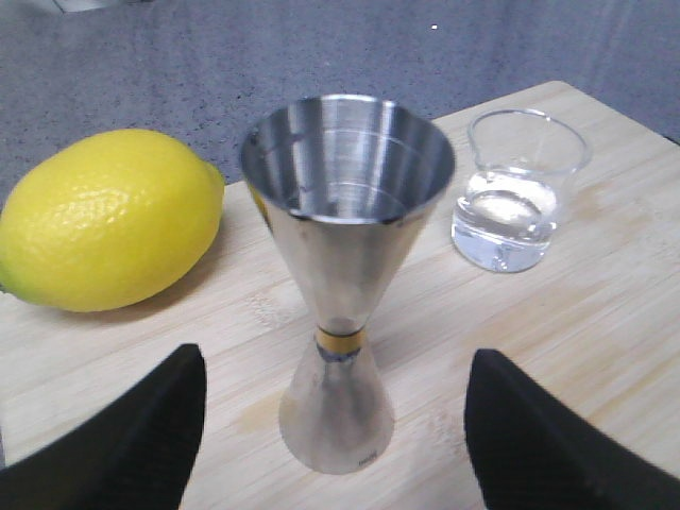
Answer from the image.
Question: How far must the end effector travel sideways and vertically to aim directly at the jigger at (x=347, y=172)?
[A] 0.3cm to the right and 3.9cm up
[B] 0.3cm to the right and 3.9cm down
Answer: A

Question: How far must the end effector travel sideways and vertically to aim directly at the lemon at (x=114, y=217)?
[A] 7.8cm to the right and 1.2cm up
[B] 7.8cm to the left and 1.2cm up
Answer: B

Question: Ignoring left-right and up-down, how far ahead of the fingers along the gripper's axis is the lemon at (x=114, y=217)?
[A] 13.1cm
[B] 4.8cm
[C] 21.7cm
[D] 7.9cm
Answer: D

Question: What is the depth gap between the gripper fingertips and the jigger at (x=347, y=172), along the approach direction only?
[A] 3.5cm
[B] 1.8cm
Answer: A

